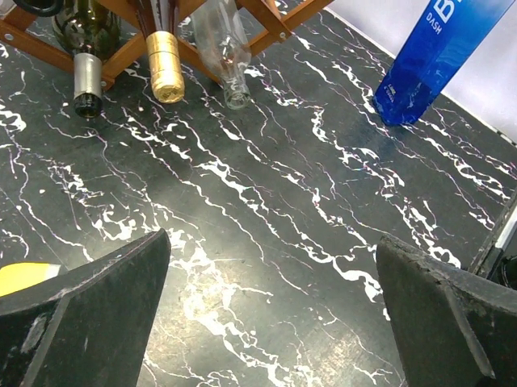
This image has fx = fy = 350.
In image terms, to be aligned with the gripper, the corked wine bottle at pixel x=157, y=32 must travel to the right.
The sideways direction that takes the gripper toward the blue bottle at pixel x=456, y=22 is right.
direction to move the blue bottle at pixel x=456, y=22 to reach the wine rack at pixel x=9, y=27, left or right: left
